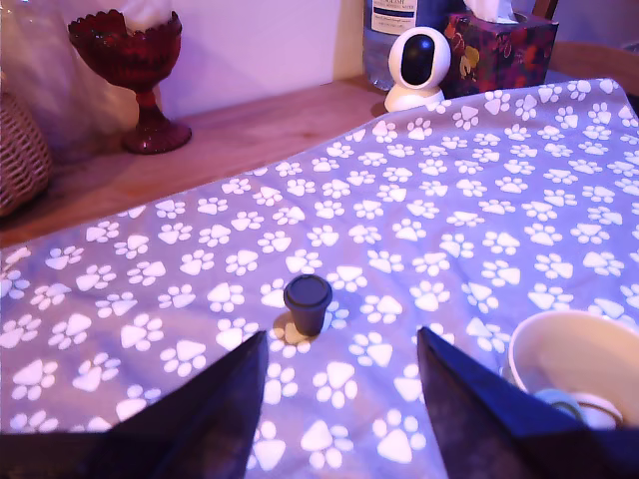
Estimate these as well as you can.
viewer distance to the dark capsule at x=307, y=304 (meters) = 0.319
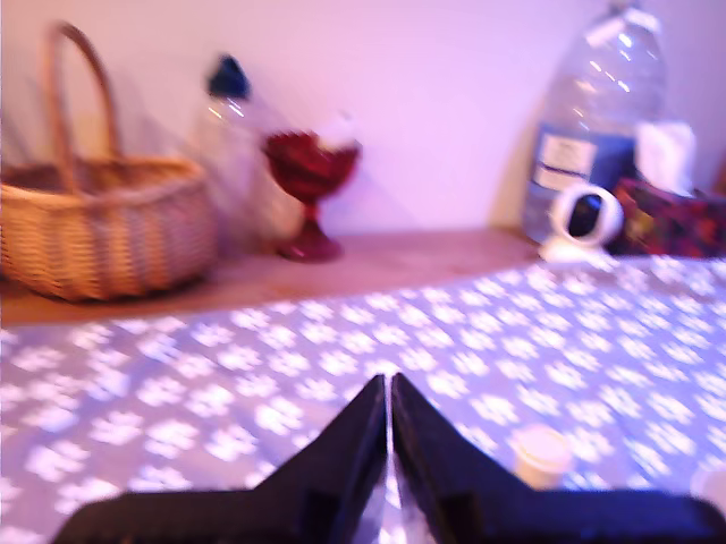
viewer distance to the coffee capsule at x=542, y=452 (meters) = 0.321
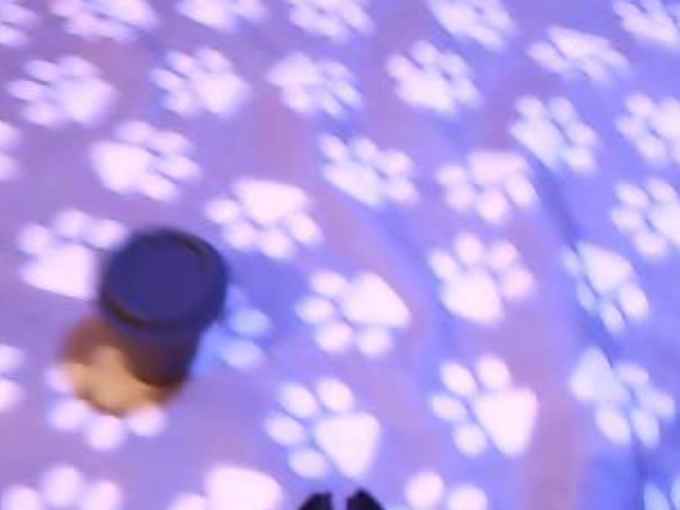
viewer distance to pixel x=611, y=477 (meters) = 0.282
